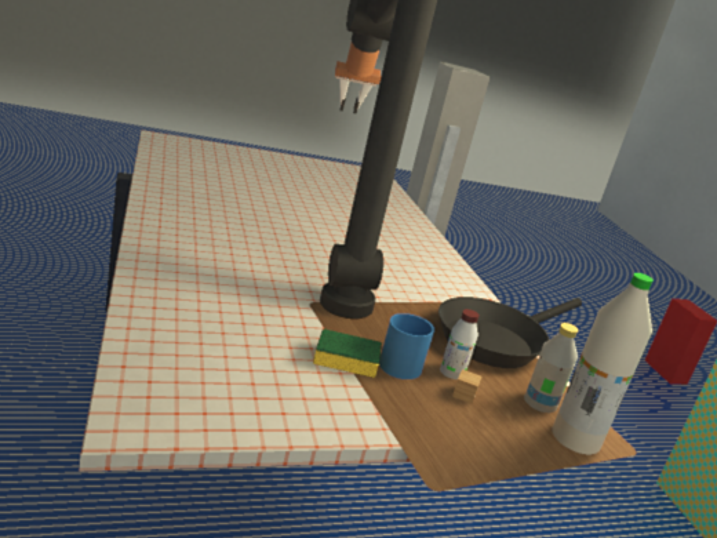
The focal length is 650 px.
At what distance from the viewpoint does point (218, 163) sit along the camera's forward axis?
2.059m

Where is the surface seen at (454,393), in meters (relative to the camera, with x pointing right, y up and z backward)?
(0.168, -0.218, -1.129)

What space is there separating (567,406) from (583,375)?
67 millimetres

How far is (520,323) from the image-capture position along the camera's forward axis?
1404mm

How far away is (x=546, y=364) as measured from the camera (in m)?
1.117

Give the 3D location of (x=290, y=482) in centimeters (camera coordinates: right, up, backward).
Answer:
(-20.3, -64.7, -202.0)

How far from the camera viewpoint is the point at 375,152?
120.5cm

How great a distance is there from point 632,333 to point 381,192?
524mm

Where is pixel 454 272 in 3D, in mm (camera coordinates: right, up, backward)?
(248, -9, -1665)

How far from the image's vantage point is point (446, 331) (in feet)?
4.251

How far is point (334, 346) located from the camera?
1137mm

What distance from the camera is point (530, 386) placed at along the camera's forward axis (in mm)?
1156

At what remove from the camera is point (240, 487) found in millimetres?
1963

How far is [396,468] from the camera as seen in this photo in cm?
216.5

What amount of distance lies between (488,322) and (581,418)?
1.381ft

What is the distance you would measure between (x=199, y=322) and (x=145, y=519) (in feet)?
2.879

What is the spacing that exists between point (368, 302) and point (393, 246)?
17.57 inches
